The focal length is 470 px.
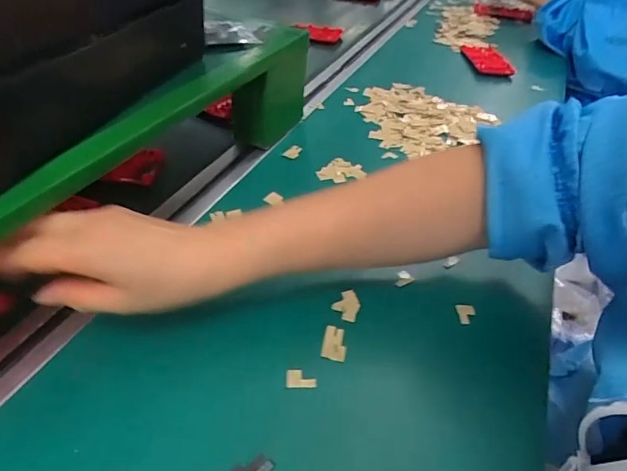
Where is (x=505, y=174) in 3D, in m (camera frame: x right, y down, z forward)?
(0.125, -0.040, 0.304)

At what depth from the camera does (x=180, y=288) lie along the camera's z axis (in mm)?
291

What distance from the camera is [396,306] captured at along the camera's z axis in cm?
36.8

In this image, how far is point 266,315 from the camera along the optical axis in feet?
1.143

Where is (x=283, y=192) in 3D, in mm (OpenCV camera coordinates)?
(-30, -42, 462)

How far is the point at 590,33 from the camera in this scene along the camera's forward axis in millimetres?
745

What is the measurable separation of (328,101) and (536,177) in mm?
364

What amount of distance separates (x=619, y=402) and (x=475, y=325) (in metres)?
0.154

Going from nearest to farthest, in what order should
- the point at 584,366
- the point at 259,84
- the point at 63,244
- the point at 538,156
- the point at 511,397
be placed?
1. the point at 63,244
2. the point at 538,156
3. the point at 511,397
4. the point at 584,366
5. the point at 259,84

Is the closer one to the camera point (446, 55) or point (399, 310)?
point (399, 310)

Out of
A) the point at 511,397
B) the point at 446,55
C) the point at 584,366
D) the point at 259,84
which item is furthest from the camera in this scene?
the point at 446,55

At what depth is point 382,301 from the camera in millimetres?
369

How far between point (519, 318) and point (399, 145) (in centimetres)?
25.9

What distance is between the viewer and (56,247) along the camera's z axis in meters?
0.265

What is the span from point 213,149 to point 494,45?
54.4 centimetres

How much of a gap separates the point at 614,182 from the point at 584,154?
0.077 ft

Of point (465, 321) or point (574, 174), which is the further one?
point (465, 321)

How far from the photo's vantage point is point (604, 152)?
0.885ft

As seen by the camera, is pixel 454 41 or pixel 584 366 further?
pixel 454 41

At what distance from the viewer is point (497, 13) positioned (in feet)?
3.199

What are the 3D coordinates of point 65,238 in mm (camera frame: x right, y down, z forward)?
(-142, 2, 268)

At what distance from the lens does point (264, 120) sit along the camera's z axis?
509 mm

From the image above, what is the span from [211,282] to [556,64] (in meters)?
0.736
